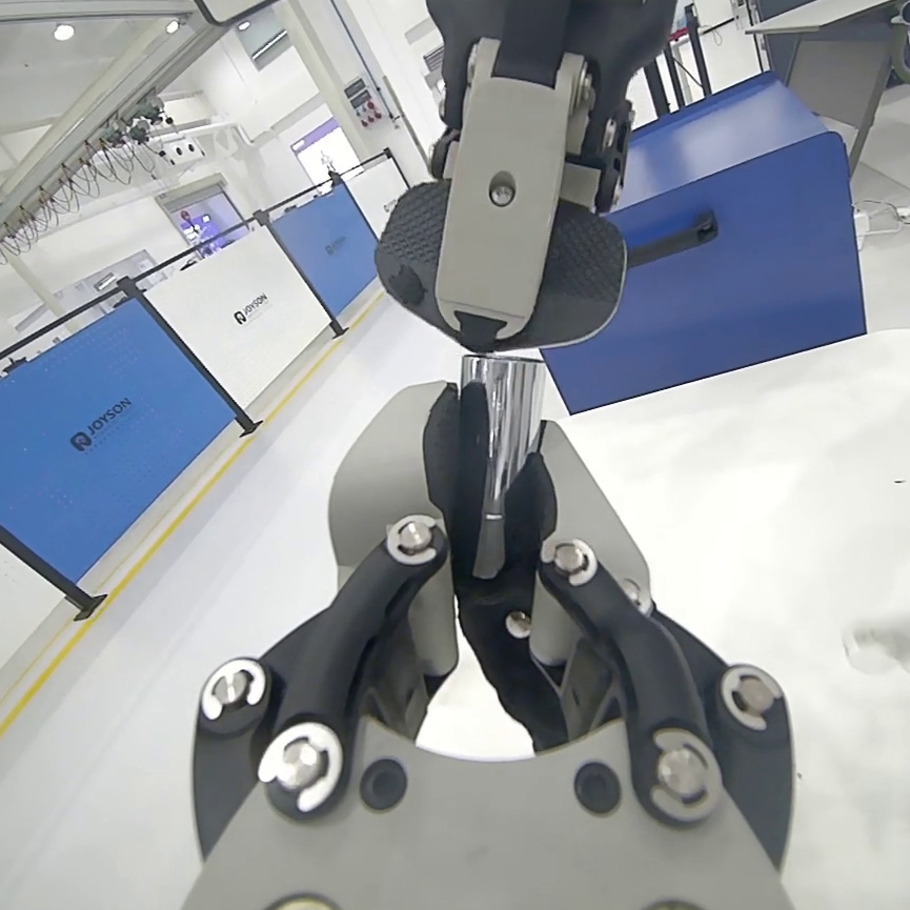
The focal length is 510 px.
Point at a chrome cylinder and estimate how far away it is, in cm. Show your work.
Position in the image: (510, 382)
Endpoints: (489, 577), (503, 357)
Size in the image = sqrt((503 - 489)^2 + (577 - 357)^2) = 220 px
True size ≈ 5.0 cm
Depth = focal length * true size / size in the image = 510 * 5.0 / 220 = 11.6 cm
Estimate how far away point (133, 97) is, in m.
4.56
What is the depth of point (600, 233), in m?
0.12
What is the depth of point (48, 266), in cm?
417.4
